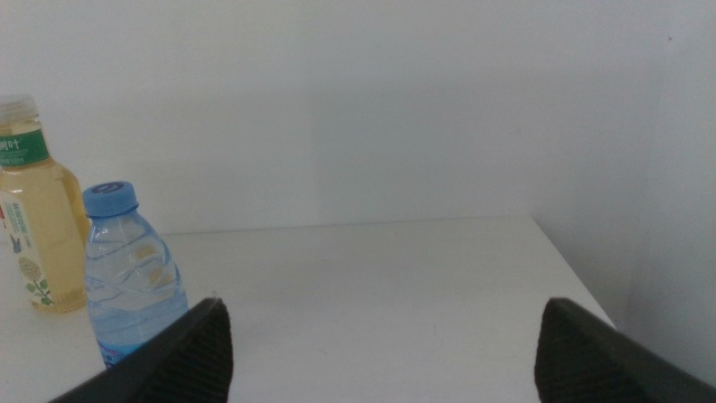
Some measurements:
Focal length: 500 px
> What is the fingertip distance to the bottle located at (138,303)?
27.2 cm
